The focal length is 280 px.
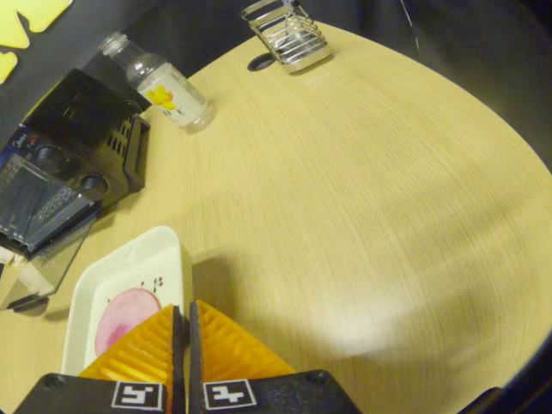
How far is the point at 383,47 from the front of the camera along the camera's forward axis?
0.931 feet

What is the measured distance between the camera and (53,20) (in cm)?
33.6

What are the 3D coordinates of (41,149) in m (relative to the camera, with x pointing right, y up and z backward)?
(-0.258, 0.075, -0.223)

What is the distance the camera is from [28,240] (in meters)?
0.39

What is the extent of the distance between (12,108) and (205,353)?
0.84 metres

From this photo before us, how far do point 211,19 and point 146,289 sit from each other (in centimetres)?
62.5

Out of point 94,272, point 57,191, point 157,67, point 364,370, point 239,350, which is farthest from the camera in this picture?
point 57,191

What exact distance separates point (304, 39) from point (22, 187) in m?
0.63

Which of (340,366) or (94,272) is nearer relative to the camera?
(340,366)

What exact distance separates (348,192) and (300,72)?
224 mm

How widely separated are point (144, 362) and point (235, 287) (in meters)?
0.12

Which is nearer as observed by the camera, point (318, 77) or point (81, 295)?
point (81, 295)

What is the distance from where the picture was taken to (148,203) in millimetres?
325

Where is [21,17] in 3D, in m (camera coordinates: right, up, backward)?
(-0.530, 0.531, -0.283)

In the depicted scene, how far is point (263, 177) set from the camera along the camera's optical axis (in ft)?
0.85

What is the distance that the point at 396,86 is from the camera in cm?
24.2

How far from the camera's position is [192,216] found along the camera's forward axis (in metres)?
0.27

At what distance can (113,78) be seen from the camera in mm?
516

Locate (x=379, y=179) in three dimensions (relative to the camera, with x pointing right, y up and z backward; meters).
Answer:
(0.081, 0.022, -0.201)

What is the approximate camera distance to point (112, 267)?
0.20 m

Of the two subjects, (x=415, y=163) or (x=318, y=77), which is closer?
(x=415, y=163)

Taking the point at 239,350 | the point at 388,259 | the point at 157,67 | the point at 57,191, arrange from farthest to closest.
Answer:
the point at 57,191 → the point at 157,67 → the point at 388,259 → the point at 239,350

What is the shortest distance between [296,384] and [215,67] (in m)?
0.57
